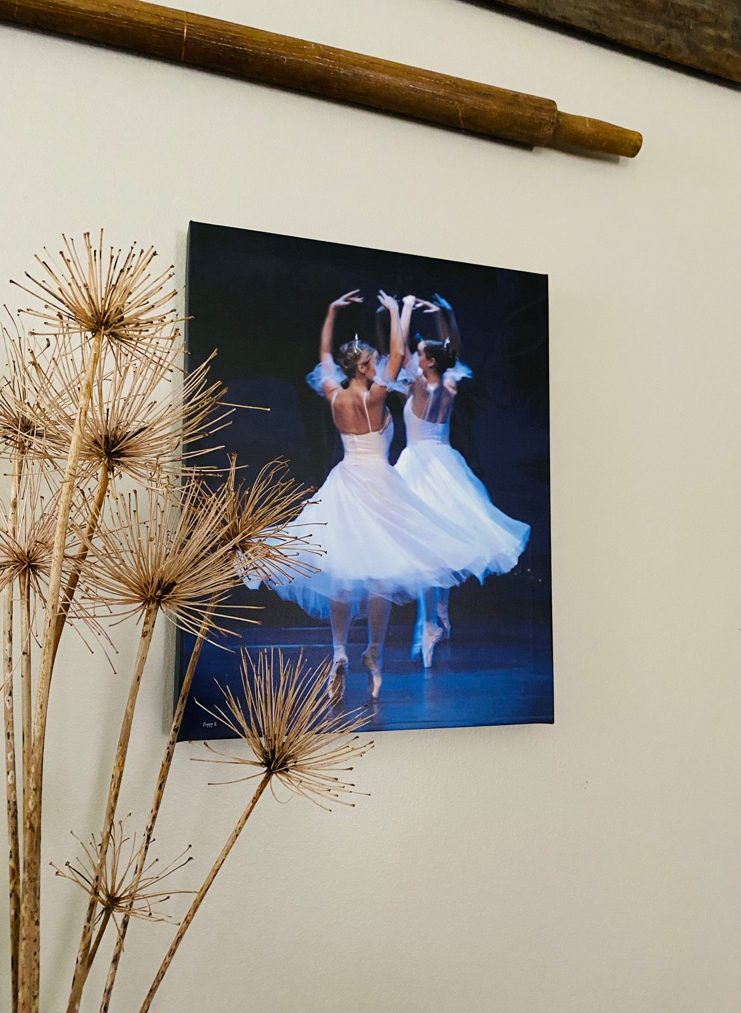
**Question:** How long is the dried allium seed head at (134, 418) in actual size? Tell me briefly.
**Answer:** It comes to about 0.165 m.

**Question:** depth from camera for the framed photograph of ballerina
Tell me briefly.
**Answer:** 1.178 m, roughly.

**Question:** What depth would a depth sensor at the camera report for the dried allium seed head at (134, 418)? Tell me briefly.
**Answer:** Roughly 0.937 m from the viewpoint.

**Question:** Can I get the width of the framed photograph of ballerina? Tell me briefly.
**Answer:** My estimate is 0.443 m.

